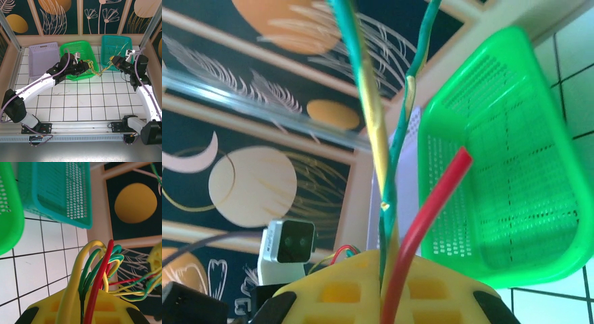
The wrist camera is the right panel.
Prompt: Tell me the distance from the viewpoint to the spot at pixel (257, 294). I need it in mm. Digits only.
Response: 218

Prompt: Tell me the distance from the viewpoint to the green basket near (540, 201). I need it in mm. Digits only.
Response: 374

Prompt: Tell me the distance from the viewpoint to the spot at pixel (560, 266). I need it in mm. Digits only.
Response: 240

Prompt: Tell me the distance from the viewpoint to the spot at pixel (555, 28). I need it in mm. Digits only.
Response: 454

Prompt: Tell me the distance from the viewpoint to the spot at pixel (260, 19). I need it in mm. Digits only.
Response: 557

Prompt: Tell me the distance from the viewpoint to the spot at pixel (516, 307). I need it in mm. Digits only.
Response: 366

